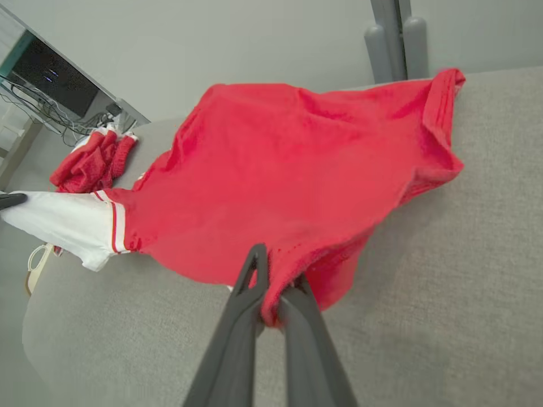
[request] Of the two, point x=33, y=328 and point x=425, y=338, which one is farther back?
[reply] Point x=33, y=328
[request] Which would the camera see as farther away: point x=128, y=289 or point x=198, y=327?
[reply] Point x=128, y=289
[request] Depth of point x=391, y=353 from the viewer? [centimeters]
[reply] 19.6 centimeters
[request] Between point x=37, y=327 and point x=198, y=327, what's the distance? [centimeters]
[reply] 37.5 centimeters
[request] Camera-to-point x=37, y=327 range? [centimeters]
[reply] 44.8 centimeters
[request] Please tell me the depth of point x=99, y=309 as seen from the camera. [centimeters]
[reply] 38.2 centimeters
